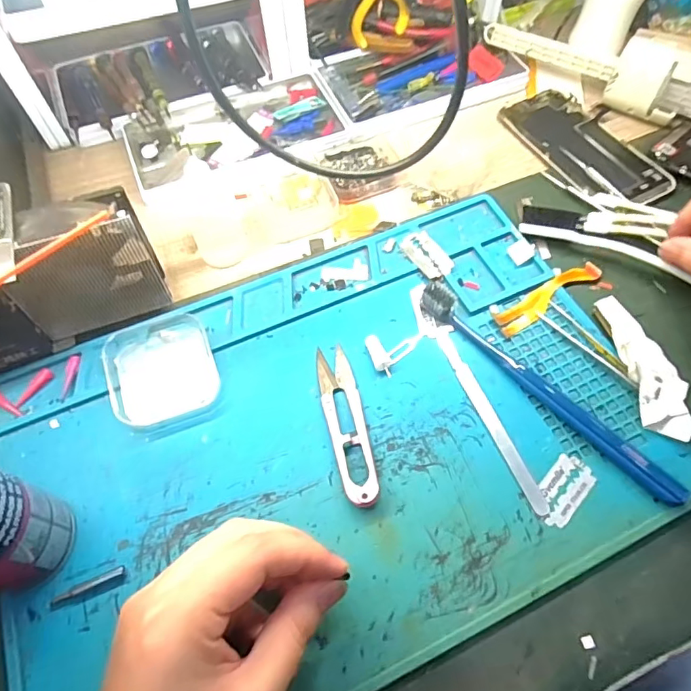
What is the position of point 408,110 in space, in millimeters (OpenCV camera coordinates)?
(56, -209, 445)

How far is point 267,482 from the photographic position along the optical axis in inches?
11.25

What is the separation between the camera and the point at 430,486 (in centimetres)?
28.3

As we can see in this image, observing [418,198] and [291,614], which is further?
[418,198]

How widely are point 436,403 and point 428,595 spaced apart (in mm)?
106

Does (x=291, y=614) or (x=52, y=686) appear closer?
(x=291, y=614)

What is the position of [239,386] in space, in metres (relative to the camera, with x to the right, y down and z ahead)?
(-0.067, 0.026, 0.315)

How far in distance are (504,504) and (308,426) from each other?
11.9cm

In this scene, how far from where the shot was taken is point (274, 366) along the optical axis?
1.054 ft

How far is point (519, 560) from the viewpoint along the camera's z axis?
10.27 inches

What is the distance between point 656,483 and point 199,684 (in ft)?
0.803

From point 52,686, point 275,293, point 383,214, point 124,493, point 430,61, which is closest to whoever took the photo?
point 52,686

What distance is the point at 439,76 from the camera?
46.3 centimetres

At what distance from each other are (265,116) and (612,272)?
311 millimetres

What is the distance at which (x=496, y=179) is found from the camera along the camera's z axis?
0.400 meters

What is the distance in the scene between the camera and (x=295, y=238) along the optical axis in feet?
1.248

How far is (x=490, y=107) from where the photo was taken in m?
0.442

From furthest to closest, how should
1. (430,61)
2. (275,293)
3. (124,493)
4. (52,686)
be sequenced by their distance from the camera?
(430,61), (275,293), (124,493), (52,686)

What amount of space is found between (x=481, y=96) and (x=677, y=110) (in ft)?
0.518

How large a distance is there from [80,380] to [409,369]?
207 mm

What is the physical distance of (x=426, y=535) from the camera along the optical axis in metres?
0.270

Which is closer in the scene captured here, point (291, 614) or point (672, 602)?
point (291, 614)

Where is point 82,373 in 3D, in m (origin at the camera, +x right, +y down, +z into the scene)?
(-0.166, 0.017, 0.316)
